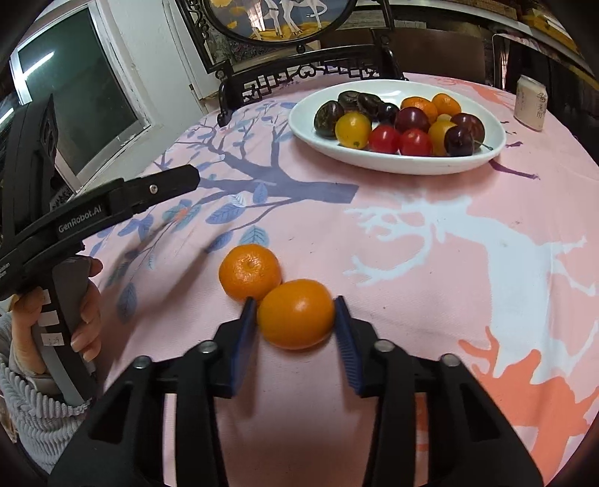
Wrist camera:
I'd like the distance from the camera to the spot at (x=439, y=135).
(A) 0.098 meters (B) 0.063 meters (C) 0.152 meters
C
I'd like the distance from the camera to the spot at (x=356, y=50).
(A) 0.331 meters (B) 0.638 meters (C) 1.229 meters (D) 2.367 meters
A
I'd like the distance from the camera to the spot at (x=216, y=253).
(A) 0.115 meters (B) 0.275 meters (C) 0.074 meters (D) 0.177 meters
D
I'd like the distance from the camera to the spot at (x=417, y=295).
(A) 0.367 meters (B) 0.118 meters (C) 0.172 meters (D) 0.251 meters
B
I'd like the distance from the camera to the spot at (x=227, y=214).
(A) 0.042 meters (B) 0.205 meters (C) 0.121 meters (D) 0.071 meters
B
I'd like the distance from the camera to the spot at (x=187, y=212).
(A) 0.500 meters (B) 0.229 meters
B
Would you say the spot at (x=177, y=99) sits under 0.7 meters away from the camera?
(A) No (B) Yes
A
